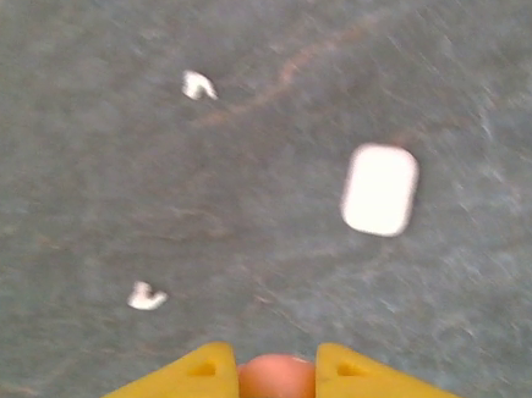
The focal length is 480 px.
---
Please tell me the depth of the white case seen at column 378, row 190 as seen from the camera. roughly 315 mm
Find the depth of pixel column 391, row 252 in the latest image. roughly 323 mm
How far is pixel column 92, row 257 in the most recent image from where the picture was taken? roughly 467 mm
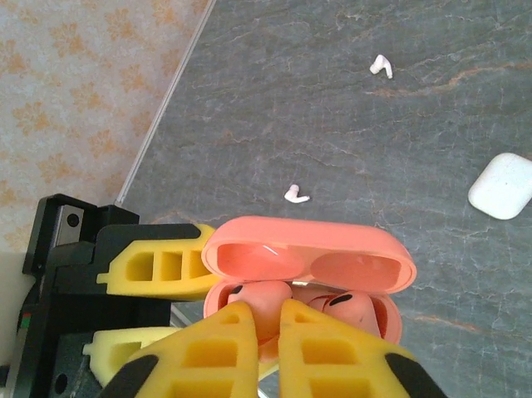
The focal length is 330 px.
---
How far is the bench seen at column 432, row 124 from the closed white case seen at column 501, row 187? roughly 100 mm
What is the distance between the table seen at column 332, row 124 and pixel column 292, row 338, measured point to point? roughly 382 mm
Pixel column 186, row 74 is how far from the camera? roughly 601 mm
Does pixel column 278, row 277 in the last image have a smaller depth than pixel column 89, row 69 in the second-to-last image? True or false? true
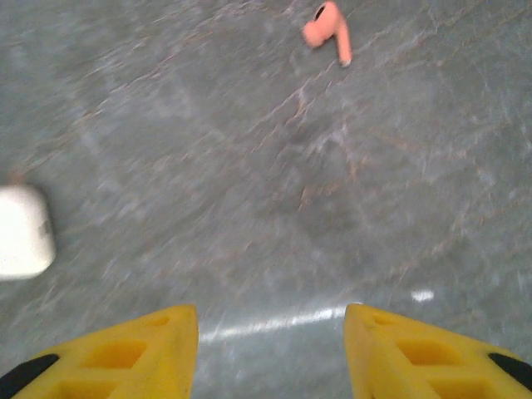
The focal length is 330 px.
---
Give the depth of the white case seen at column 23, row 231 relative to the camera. roughly 202 mm
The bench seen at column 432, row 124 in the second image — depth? roughly 358 mm
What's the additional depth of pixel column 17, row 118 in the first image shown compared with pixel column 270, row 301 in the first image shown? roughly 208 mm
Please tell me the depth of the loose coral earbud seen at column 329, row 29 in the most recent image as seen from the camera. roughly 169 mm
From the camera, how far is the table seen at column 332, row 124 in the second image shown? roughly 422 mm
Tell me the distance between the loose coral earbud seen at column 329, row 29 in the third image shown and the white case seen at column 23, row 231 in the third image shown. roughly 218 mm
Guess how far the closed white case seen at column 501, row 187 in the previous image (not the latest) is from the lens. roughly 297 mm
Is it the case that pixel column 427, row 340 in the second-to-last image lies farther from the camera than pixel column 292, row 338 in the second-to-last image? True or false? true
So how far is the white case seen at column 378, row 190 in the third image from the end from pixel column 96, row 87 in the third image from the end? roughly 336 mm
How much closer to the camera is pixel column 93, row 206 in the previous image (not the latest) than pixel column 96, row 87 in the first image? 351 mm
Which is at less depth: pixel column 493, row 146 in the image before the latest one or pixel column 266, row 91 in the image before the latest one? pixel column 493, row 146 in the image before the latest one
